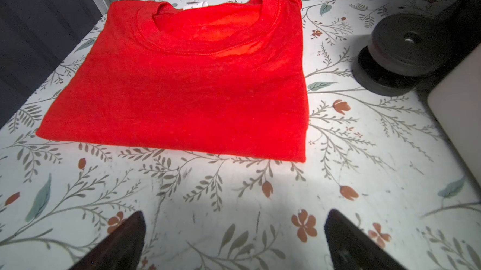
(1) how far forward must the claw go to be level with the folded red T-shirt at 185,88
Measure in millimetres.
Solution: Approximately 104 millimetres.
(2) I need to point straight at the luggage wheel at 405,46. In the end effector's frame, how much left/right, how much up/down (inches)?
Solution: Shift 5.6 inches right and 2.7 inches up.
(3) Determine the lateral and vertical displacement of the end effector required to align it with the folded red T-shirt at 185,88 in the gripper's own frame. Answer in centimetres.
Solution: Shift 4.5 centimetres left and 3.2 centimetres up.
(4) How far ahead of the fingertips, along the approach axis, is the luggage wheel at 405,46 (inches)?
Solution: I'd say 3.7 inches.
